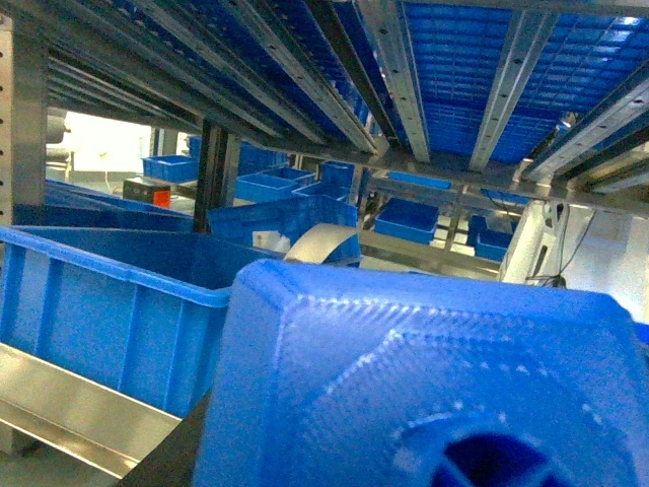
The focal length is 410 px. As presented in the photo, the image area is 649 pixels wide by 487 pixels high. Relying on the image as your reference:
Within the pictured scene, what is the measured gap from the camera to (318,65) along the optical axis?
743 mm

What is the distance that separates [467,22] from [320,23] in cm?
19.3

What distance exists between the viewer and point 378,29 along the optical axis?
45.6cm

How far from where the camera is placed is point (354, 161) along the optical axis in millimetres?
1268

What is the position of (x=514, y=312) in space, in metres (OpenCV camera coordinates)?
(0.028, 0.009, 0.064)

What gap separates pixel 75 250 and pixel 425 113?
0.692 m

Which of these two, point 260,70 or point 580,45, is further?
point 260,70

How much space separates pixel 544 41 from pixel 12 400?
0.763 metres

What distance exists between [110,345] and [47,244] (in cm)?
15.0

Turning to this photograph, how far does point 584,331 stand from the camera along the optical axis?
0.062 meters

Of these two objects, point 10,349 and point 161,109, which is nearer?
point 10,349

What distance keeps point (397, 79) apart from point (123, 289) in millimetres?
471

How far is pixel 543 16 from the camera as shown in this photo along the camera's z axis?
14.45 inches

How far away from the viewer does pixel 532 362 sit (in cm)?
6.0

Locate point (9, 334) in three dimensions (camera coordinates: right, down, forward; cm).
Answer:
(-43.7, 10.9, 54.2)

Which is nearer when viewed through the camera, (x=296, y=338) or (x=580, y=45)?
(x=296, y=338)

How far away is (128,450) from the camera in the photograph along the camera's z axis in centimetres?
48.1

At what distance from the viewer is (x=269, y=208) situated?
1.005m

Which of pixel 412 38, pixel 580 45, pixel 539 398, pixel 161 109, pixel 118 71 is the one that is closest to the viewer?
pixel 539 398

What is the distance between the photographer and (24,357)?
1.707 ft

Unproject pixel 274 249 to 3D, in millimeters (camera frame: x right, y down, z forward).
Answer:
(-149, -10, 1006)

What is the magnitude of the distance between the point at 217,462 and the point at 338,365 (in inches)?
1.06

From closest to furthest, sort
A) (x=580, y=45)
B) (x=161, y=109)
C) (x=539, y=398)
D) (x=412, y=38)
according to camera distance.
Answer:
(x=539, y=398)
(x=580, y=45)
(x=412, y=38)
(x=161, y=109)
